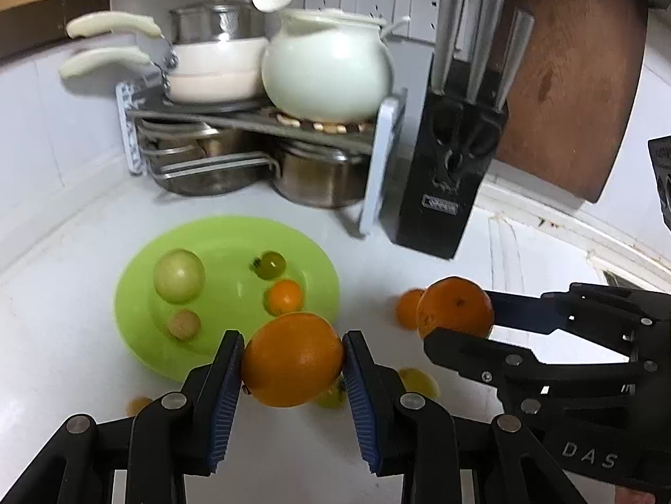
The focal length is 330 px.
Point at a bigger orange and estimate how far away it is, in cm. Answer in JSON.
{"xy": [294, 357], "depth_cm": 10.2}
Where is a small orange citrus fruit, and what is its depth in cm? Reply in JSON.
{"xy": [456, 303], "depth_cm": 14.6}
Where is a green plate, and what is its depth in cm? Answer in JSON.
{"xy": [226, 243], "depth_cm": 37.9}
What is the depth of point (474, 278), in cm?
36.5
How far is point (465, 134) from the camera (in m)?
0.278
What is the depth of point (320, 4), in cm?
41.4
